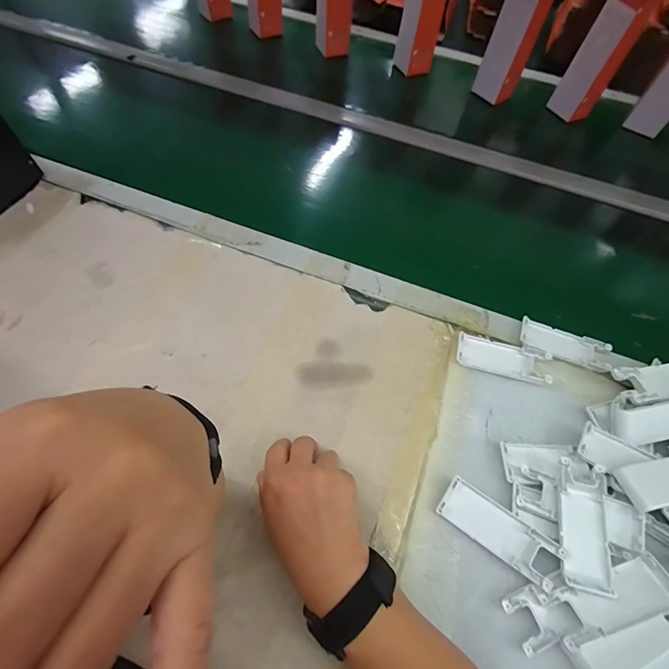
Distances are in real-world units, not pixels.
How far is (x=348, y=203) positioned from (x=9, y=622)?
105.0cm

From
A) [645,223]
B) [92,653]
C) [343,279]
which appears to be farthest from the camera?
[645,223]

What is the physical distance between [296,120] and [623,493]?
3.084ft

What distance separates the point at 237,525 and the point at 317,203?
3.015 feet

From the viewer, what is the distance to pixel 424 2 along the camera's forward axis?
25.51 inches

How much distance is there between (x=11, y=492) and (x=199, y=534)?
5.2cm

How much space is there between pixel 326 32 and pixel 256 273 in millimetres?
577

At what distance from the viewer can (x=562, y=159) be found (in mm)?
832

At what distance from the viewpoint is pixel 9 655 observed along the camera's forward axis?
0.079 m

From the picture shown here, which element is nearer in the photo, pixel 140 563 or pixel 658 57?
pixel 140 563

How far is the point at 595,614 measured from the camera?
0.301 metres

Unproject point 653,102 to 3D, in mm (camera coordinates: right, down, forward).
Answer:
(565, -412, 656)

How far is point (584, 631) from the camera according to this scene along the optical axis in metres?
0.293

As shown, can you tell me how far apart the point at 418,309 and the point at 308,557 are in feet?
1.014

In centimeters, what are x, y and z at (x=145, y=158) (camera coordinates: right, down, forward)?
(-42.3, -39.3, 83.0)

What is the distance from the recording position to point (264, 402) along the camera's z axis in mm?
404

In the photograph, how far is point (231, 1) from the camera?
81.1 cm

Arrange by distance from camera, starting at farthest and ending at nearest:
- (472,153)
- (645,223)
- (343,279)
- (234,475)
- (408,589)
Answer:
(645,223) > (472,153) > (343,279) > (234,475) > (408,589)

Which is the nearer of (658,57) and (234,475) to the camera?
(234,475)

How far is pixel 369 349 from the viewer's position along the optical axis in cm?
43.9

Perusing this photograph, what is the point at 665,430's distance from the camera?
14.81 inches

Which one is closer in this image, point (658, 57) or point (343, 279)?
point (343, 279)

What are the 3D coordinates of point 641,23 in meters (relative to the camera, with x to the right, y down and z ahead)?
(0.472, -0.480, 0.570)
